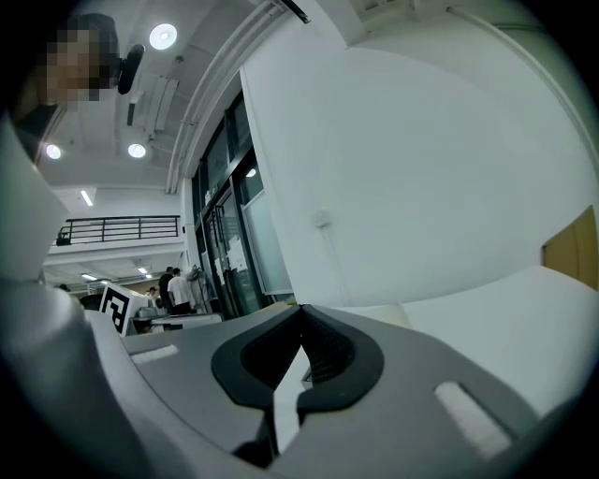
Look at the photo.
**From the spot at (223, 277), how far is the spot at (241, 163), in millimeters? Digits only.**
1921

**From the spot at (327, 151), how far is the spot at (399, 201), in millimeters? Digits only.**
500

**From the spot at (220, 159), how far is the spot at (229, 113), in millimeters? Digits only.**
1188

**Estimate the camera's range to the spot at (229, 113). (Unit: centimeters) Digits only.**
248.8

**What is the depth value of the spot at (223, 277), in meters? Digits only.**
2.277

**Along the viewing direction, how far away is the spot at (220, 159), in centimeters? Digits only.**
270.9

